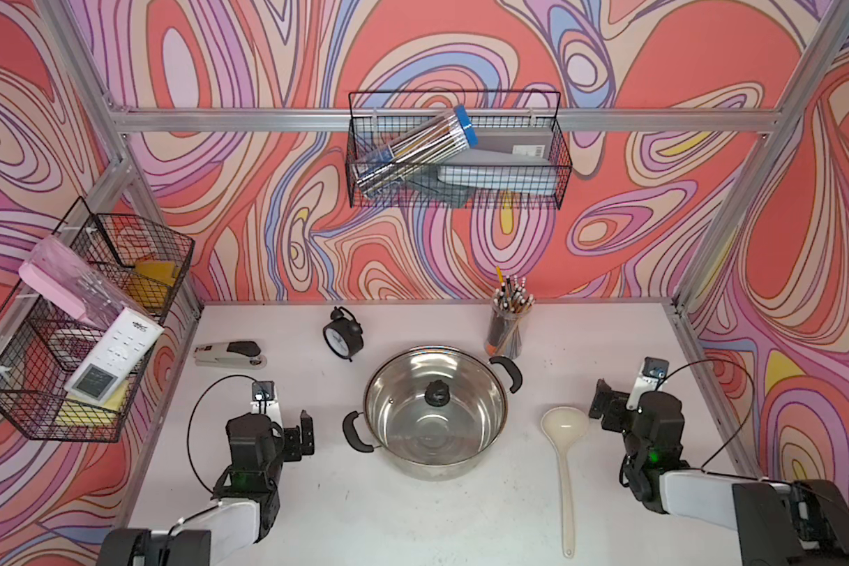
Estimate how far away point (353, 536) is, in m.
0.902
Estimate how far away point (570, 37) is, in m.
0.838
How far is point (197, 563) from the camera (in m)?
0.459
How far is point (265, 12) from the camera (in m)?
0.807
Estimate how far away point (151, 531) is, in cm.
49.2
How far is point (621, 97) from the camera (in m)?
0.908
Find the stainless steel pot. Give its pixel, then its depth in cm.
(433, 414), 103.2 cm
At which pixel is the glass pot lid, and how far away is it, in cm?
(435, 404), 88.4 cm
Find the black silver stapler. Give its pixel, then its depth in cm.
(230, 353), 107.6 cm
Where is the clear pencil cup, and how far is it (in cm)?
(512, 298), 100.6 cm
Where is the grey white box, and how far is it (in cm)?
(500, 160), 89.1 cm
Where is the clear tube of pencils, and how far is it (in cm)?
(453, 135), 78.8 cm
